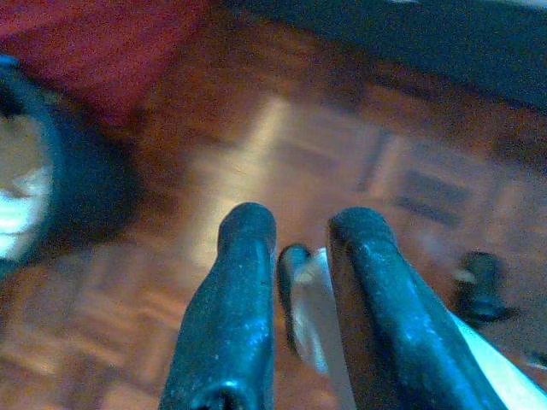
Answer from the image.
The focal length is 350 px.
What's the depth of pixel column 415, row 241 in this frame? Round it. roughly 0.63 m
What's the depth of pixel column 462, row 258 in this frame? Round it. roughly 0.63 m
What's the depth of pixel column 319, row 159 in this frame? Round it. roughly 0.65 m
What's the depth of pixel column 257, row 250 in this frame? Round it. roughly 0.08 m
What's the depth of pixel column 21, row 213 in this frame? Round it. roughly 0.52 m
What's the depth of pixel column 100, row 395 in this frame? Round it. roughly 0.67 m
